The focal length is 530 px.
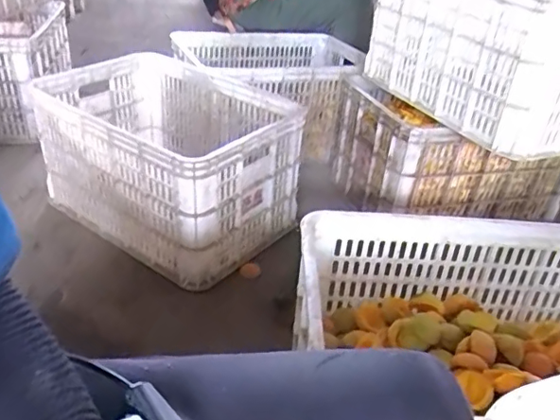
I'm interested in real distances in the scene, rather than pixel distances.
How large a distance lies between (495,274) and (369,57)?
2.006 ft

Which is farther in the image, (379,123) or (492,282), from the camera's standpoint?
(379,123)

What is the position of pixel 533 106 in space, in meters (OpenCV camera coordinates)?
(0.448, -0.183, 0.944)

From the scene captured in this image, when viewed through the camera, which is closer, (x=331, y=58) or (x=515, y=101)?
(x=515, y=101)

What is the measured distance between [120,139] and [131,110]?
0.41 m

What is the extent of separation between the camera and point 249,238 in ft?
3.66

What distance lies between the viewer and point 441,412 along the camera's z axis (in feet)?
1.20

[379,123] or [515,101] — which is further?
[379,123]

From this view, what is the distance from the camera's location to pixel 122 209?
3.524 ft

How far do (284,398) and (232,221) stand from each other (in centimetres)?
68.3

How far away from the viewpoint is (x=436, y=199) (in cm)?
119.6

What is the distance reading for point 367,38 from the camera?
1487 millimetres

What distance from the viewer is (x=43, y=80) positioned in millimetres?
1103

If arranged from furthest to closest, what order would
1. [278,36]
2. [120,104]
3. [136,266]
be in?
[278,36] > [120,104] > [136,266]

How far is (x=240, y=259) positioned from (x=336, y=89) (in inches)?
20.88

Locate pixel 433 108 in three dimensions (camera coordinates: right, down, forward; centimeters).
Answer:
(32.1, -21.2, 111.4)

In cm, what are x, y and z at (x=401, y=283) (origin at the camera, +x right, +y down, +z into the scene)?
(19.5, 11.8, 85.7)

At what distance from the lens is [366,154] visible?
1278mm

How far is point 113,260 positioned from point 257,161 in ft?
1.25

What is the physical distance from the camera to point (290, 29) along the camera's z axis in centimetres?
163.3

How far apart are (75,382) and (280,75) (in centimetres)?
108.9

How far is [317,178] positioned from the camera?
1.62 m

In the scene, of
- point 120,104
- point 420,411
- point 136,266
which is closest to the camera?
point 420,411
